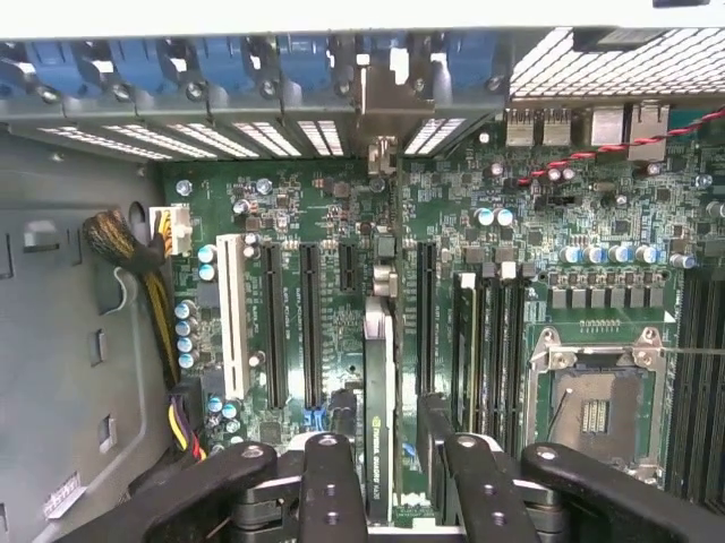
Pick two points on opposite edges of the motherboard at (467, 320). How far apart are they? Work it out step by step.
Physical size ≈ 27.1 cm
Edges: (180, 358), (682, 292)
Apparent size = √((682 - 180)² + (358 - 292)²) = 506 px
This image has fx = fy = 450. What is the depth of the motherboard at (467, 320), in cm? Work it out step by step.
Depth = focal length · physical size / apparent size = 450 · 27.1 / 506 = 24.1 cm
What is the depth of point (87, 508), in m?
0.174
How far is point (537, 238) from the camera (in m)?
0.234
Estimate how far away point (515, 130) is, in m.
0.212
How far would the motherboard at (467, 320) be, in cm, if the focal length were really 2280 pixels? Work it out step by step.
Depth = focal length · physical size / apparent size = 2280 · 27.1 / 506 = 122.1 cm
